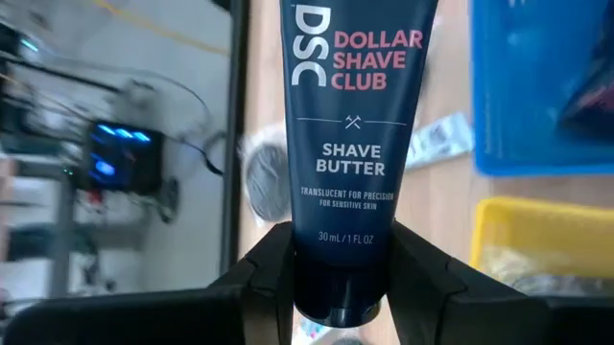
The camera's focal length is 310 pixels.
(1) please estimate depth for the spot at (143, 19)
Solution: About 9.3 feet
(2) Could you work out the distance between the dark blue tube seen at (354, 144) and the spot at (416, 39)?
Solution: About 0.1 feet
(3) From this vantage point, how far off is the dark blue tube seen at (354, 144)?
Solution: About 0.3 feet
